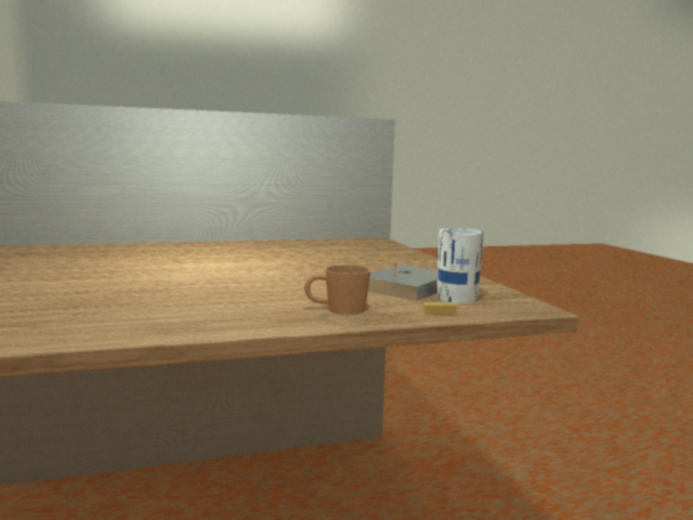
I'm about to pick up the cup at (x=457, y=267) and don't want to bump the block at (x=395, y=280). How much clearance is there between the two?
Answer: 0.9 cm.
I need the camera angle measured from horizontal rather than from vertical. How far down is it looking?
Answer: 11 degrees.
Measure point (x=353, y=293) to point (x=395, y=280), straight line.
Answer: 17.6 cm.
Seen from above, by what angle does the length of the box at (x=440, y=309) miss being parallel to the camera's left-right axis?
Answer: 8 degrees.
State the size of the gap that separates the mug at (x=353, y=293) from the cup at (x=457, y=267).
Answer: 15.7 cm.
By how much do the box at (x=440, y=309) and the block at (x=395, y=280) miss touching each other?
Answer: 7.6 cm.
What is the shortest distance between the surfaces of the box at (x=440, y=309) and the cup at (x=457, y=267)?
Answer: 6.3 cm.
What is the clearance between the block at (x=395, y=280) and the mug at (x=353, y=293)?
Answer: 10.0 cm.
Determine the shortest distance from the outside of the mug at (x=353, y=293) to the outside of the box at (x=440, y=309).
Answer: 9.9 cm.
